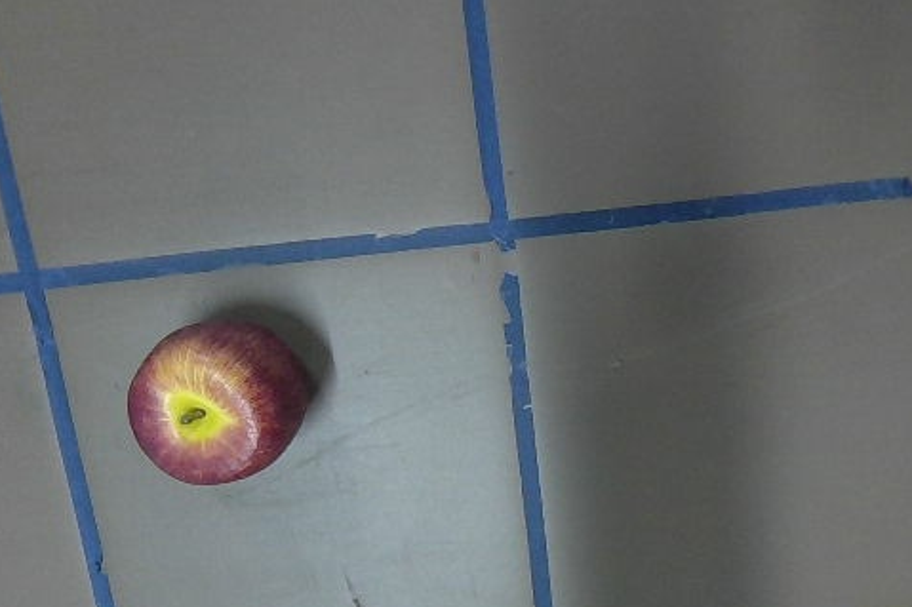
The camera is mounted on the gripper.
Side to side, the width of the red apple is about 8 centimetres.
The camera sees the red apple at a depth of 41 centimetres.
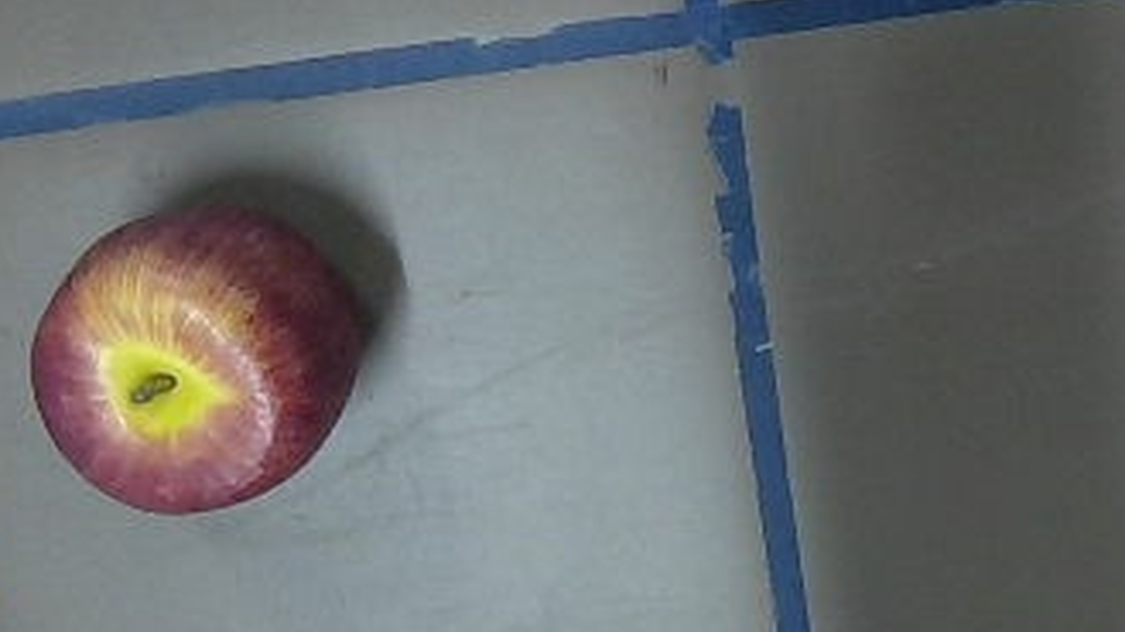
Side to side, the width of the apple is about 8 centimetres.
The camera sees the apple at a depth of 39 centimetres.
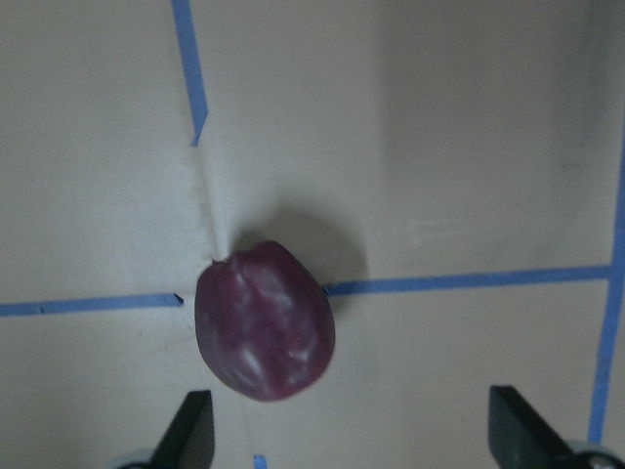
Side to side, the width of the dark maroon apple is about 8 centimetres.
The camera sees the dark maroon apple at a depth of 25 centimetres.
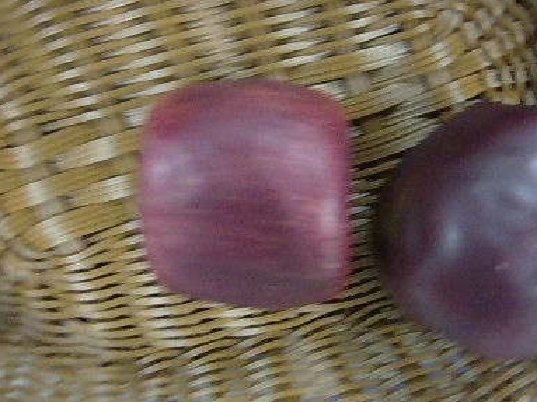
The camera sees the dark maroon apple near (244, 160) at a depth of 19 centimetres.
